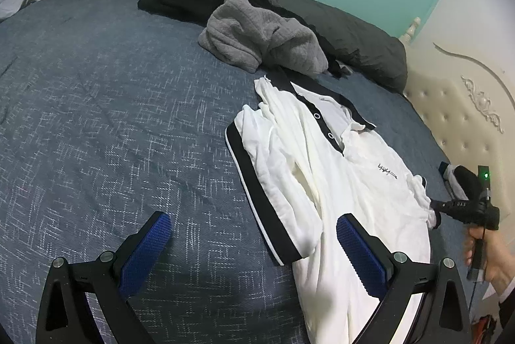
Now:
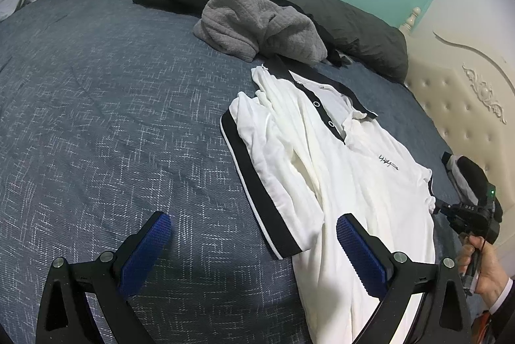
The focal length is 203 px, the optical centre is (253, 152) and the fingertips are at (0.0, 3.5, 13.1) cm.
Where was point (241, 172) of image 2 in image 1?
[245, 183]
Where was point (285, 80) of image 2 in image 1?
[287, 92]
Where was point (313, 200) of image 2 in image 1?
[313, 210]
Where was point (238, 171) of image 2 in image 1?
[243, 182]
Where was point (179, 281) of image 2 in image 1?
[186, 286]
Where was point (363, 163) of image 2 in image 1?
[361, 174]
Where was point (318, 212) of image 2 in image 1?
[317, 222]
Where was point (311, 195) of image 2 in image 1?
[311, 205]
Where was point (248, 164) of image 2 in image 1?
[252, 176]
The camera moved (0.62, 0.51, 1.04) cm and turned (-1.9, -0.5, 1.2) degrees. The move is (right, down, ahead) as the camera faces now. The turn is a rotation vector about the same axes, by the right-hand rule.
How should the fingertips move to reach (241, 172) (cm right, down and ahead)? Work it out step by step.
In image 1: (245, 183)
Lens distortion: small
Corrected for the turn = (245, 183) rotated by (1.9, 0.5, -1.2) degrees = (247, 176)
Disparity in x = 247 − 241 = 6 px, too small to triangulate
Depth by eye ≈ 19.3 cm
Right of the camera = (x − centre x) × depth / focal length = (241 − 253) × 19.3 / 203 = -1.1 cm
Down from the camera = (y − centre y) × depth / focal length = (172 − 152) × 19.3 / 203 = 1.9 cm
Offset = (right, down, depth) − fingertips = (-1.1, 1.9, 19.3) − (0.0, 3.5, 13.1) = (-1.1, -1.6, 6.2) cm
If I closed now, would that point be between the fingertips? no
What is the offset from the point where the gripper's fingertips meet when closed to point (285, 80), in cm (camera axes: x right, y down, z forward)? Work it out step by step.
In image 1: (287, 92)
Lens distortion: small
Corrected for the turn = (287, 92) rotated by (1.9, 0.5, -1.2) degrees = (288, 84)
Disparity in y = 84 − 80 = 4 px, too small to triangulate
Depth by eye ≈ 33.5 cm
Right of the camera ≈ 5.6 cm
Down from the camera ≈ -12.5 cm
Offset = (right, down, depth) − fingertips = (5.6, -12.5, 33.5) − (0.0, 3.5, 13.1) = (5.6, -16.0, 20.4) cm
If I closed now, would that point be between the fingertips? no
